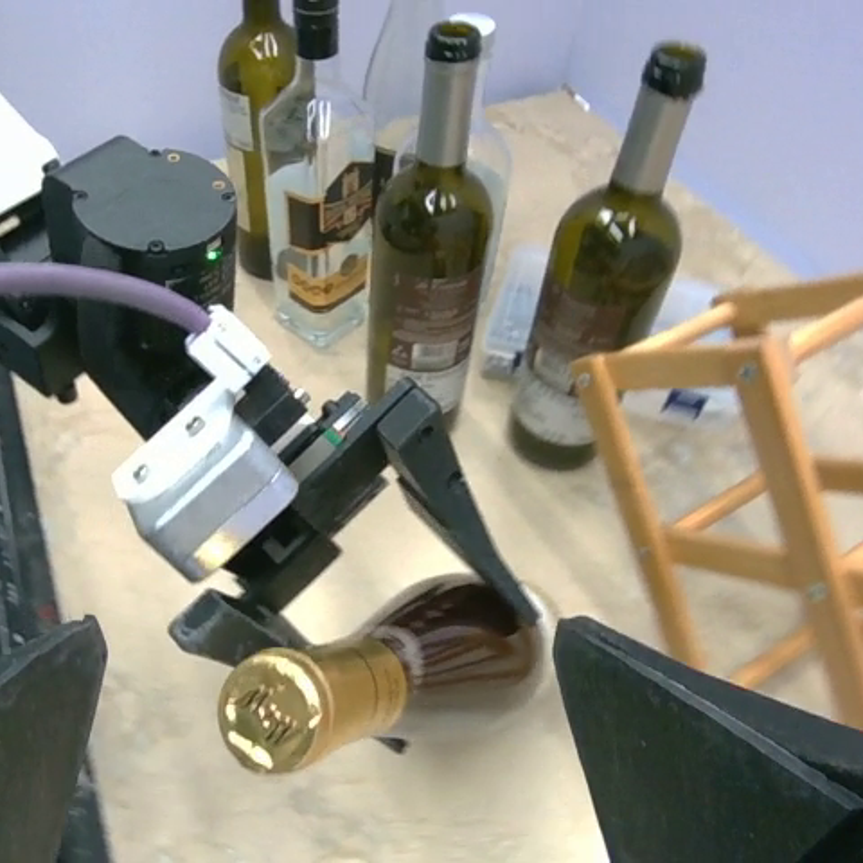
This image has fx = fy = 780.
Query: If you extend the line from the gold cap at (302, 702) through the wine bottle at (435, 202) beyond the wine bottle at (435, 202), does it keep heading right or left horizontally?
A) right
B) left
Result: A
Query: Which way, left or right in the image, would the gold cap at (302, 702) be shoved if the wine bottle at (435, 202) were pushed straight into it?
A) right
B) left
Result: B
